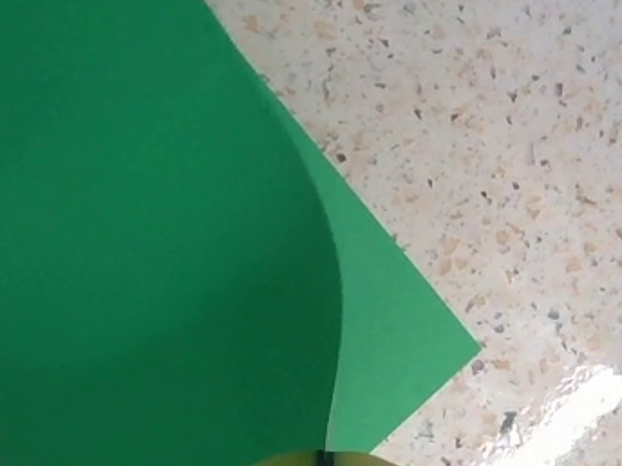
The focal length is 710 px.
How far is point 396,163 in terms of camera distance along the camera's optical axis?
0.544 ft

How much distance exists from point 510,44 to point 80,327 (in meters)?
0.12

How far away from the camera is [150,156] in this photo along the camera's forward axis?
15.6 centimetres

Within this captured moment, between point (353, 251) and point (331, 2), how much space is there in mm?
60

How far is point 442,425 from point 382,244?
43mm

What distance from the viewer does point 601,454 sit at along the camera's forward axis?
165 millimetres

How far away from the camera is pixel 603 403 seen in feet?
0.55

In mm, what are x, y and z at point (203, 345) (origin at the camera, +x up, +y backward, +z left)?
(-24, -153, 23)

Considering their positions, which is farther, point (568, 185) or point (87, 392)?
point (568, 185)

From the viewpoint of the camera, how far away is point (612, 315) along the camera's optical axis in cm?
17.0

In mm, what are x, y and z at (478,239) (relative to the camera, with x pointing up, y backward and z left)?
(-1, -167, -40)

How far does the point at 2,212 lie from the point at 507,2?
129 millimetres

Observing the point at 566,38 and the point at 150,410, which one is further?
the point at 566,38

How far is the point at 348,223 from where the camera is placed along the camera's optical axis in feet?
0.53

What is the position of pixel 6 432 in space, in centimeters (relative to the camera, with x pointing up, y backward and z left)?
(-4.1, -14.4, 6.2)

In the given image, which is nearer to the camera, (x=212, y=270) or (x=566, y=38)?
(x=212, y=270)

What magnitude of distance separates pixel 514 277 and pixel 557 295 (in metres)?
0.01

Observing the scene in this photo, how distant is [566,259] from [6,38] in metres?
0.14

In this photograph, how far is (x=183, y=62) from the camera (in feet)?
0.53

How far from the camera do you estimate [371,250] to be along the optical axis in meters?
0.16

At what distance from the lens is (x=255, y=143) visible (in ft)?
0.53
